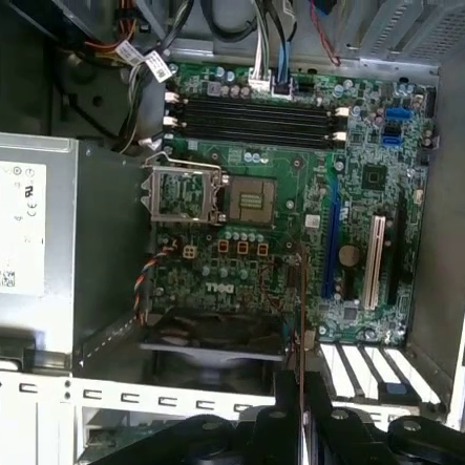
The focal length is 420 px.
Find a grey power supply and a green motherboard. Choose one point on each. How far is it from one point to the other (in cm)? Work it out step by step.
Grey power supply: pixel (7, 225), depth ~ 24.4 cm
Green motherboard: pixel (250, 225), depth ~ 38.5 cm
Difference across the image ~ 13.8 cm
Depth difference = 38.5 - 24.4 = 14.1 cm
Straight-line distance = sqrt(difference across the image**2 + depth difference**2) = sqrt(13.8**2 + 14.1**2) = 19.7 cm
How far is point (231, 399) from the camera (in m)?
0.240
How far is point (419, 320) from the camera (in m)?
0.373
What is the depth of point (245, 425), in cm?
11.5
